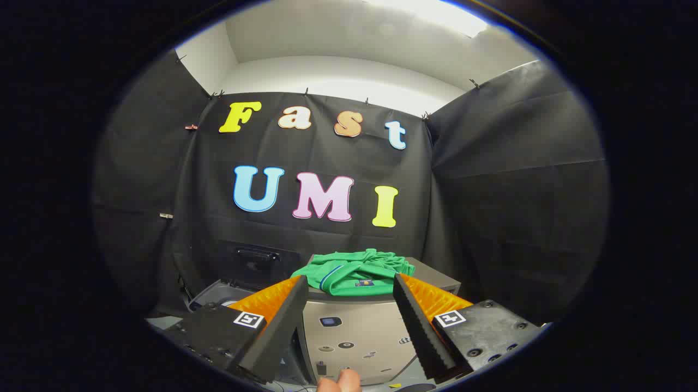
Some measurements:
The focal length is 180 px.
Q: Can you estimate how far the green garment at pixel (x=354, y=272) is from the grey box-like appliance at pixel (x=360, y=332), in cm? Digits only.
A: 17.9
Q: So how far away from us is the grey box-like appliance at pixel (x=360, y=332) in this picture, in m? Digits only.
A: 0.309
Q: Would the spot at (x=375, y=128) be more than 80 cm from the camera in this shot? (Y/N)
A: Y
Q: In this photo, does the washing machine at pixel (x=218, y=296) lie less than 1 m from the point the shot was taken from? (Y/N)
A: Y
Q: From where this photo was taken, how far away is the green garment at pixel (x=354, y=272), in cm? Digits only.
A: 37.3
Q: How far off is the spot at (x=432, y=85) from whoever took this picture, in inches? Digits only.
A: 58.3
